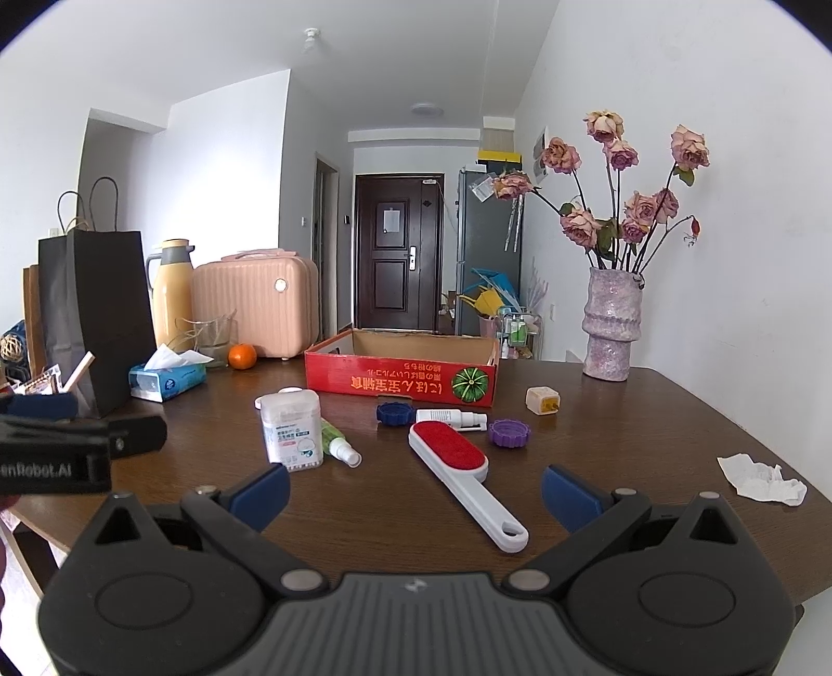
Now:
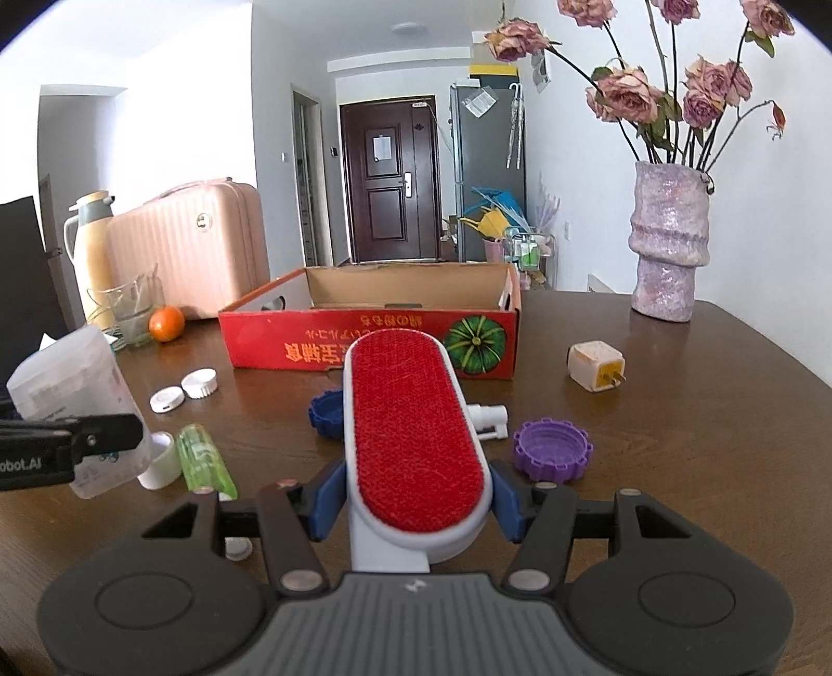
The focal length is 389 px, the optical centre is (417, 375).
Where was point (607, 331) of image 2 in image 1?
[561, 386]
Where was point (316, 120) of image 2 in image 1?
[333, 188]
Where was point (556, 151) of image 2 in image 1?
[548, 239]
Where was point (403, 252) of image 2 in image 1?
[402, 323]
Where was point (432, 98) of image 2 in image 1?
[441, 176]
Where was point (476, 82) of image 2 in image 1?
[483, 167]
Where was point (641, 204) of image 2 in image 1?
[591, 298]
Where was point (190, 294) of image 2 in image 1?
[261, 337]
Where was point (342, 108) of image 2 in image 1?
[358, 178]
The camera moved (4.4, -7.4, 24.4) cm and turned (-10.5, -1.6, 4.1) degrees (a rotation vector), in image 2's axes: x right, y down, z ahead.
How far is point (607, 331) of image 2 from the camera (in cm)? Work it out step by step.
In image 1: (561, 386)
Lens distortion: too large to triangulate
Depth ≈ 46.9 cm
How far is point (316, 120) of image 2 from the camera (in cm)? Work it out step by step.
In image 1: (333, 188)
Lens distortion: too large to triangulate
Depth ≈ 339.0 cm
